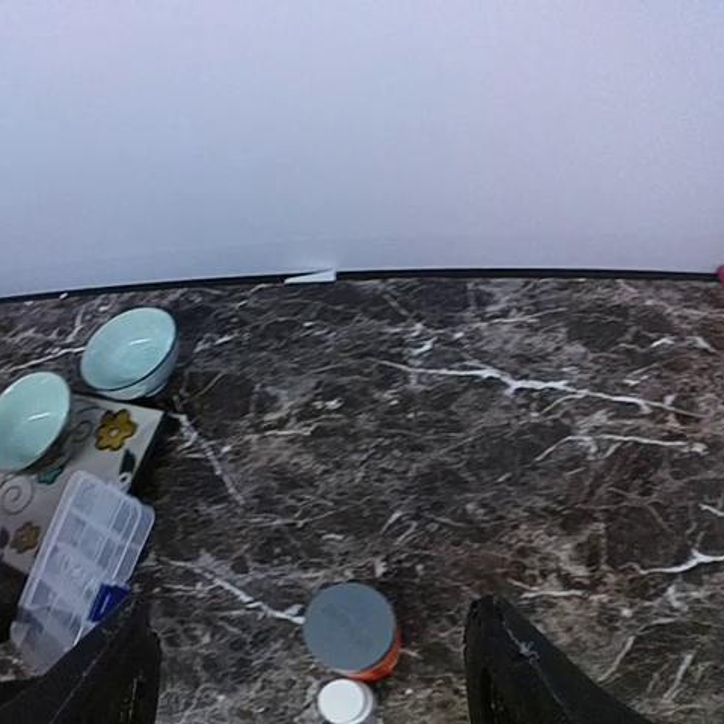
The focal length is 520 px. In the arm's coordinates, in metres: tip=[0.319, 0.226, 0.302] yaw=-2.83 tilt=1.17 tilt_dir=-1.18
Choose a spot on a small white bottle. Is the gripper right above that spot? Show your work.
Small white bottle: pixel (346, 702)
Where the gripper would land: (391, 701)
Error right in the picture ≈ -0.025 m
Error up in the picture ≈ -0.002 m
Picture right, in the arm's axes = (cos(yaw), sin(yaw)) = (cos(-2.83), sin(-2.83)) = (-0.952, -0.307)
Picture up, in the arm's axes = (-sin(yaw), cos(yaw)) = (0.307, -0.952)
Move = error right × picture right + error up × picture up = -0.025 × (-0.952, -0.307) + (-0.002) × (0.307, -0.952) = (0.023, 0.010) m
New position = tip + move = (0.319, 0.226) + (0.023, 0.010) = (0.342, 0.236) m
Distance to move = √(0.023² + 0.010²) = 0.025 m
Lined up (within 0.02 m)? 0.025 ≥ 0.02, so no
